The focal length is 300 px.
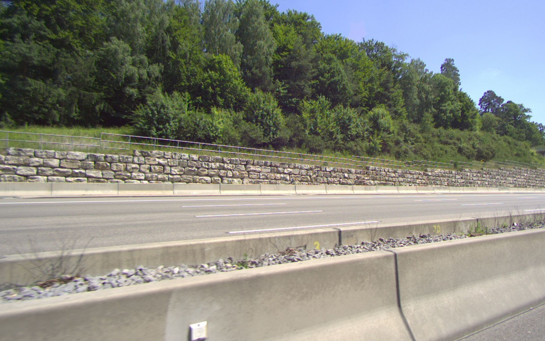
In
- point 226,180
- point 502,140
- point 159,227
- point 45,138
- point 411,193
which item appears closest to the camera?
point 159,227

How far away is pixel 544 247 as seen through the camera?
439 centimetres

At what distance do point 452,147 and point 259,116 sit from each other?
41477 millimetres

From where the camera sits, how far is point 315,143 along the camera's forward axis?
3917cm

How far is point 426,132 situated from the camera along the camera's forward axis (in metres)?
54.7

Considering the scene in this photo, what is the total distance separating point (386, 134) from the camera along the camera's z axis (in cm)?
4790

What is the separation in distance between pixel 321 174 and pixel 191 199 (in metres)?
19.2

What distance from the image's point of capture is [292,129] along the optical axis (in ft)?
126

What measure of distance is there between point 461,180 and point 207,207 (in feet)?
160

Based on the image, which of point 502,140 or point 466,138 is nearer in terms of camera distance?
point 466,138

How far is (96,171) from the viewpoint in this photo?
896 inches

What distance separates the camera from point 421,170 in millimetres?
43385

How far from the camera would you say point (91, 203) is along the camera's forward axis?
14003mm

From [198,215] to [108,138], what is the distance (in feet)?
68.8

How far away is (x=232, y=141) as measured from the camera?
32.9m

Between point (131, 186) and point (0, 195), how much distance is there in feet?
21.6

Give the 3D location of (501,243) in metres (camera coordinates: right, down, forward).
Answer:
(2.89, 0.89, 3.76)

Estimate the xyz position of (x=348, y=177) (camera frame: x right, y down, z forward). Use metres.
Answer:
(8.96, 0.78, 35.59)

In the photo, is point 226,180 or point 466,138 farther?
point 466,138

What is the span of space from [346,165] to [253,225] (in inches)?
1155

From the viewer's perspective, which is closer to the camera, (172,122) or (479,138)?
(172,122)

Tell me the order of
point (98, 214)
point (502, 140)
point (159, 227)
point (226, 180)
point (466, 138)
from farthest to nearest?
point (502, 140)
point (466, 138)
point (226, 180)
point (98, 214)
point (159, 227)

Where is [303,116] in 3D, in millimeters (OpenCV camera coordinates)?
(4159, -6925, 40754)
